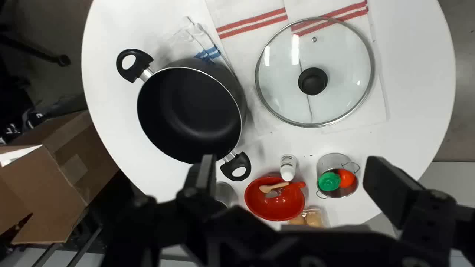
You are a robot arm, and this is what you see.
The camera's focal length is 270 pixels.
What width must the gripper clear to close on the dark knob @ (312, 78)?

About 5.7 cm, judging by the image.

